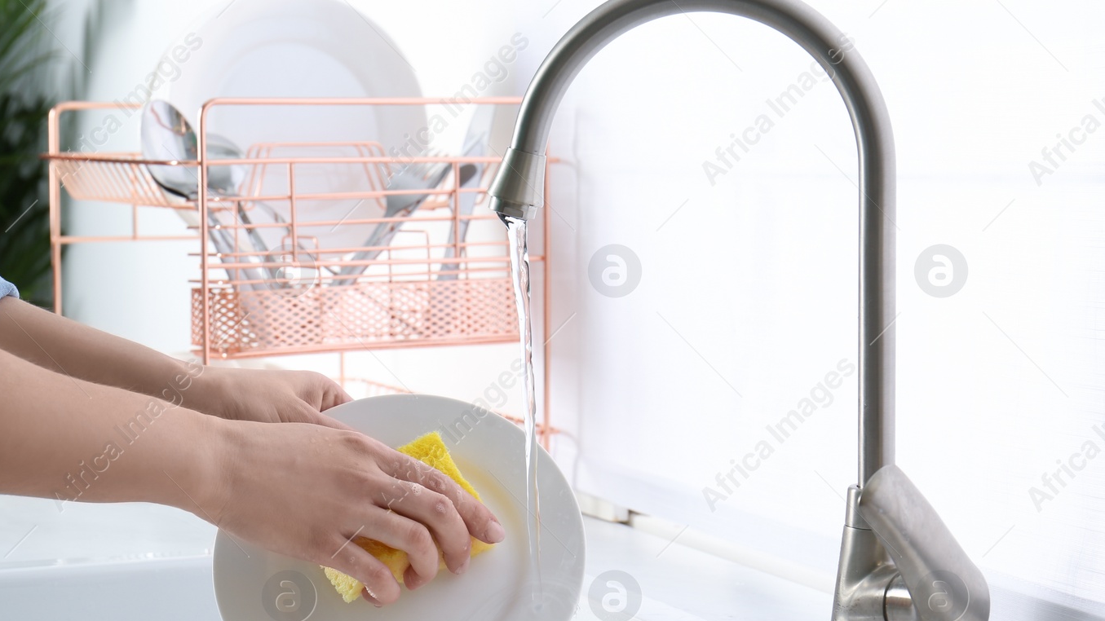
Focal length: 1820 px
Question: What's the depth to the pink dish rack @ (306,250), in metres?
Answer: Around 1.347 metres

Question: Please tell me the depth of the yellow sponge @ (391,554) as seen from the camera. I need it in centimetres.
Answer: Around 88.2 centimetres

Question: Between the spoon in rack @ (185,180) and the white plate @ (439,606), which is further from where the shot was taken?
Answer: The spoon in rack

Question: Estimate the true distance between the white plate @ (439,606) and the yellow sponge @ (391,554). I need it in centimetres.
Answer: Around 6.2 centimetres

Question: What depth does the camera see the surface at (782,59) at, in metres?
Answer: Around 1.108 metres

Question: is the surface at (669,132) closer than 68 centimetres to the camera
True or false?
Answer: False

